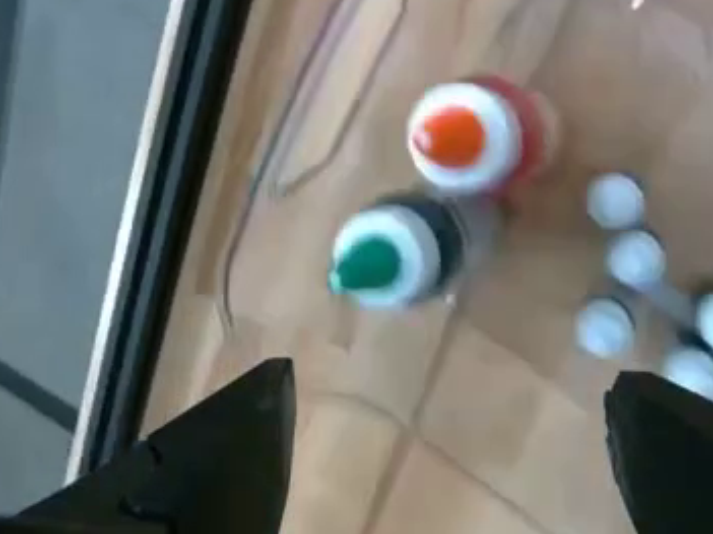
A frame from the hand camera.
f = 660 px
Tell me whether the jaws would still fall short of the bottle at (413, 240) once pushed 33 millimeters along their axis. Answer: Yes.
Need the left-right offset of the bottle at (413, 240) wrt the fingertips. Answer in millimeters. Answer: left 6
What's the tool-frame vertical offset between the gripper's line and the bottle at (413, 240)? Answer in millimeters. Answer: up 3
